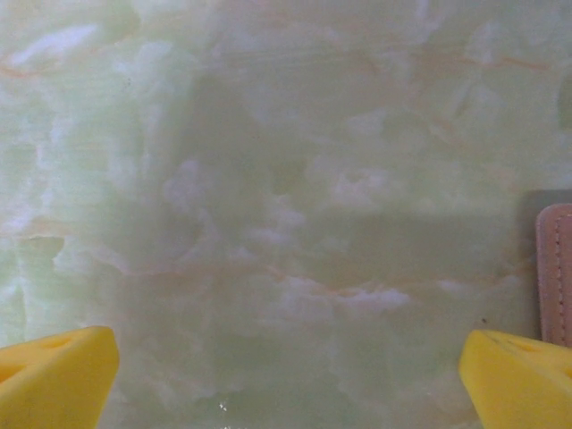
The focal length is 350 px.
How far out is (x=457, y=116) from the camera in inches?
3.76

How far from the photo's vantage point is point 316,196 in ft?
0.324

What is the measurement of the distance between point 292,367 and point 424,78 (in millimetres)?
89

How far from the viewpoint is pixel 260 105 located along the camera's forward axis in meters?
0.102

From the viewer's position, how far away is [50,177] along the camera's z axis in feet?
0.354

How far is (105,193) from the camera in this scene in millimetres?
106

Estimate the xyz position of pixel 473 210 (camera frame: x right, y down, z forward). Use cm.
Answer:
(5.0, -0.1, 9.4)

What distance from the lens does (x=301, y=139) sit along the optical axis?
10.0cm

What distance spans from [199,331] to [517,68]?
0.115 m

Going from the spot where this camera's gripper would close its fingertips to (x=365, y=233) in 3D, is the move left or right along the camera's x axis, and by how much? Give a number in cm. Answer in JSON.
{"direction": "right", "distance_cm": 2.1}

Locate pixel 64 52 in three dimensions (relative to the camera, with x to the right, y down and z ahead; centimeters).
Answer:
(-6.9, -5.1, 10.9)

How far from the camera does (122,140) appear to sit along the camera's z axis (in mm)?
106

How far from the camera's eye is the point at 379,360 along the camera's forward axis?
0.095 meters

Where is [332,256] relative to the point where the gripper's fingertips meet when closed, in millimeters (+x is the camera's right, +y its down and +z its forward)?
(12, -18, 3)

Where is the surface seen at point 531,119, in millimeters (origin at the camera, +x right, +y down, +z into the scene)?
(66, -26, 93)

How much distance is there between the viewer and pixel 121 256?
105 mm

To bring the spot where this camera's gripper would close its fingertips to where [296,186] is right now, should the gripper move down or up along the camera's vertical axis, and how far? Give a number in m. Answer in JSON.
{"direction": "up", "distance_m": 0.038}

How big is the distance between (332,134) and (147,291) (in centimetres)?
7.1

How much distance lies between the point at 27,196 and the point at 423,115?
121mm

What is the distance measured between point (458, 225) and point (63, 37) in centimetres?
13.1

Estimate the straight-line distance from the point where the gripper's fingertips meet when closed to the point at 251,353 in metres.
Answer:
0.015
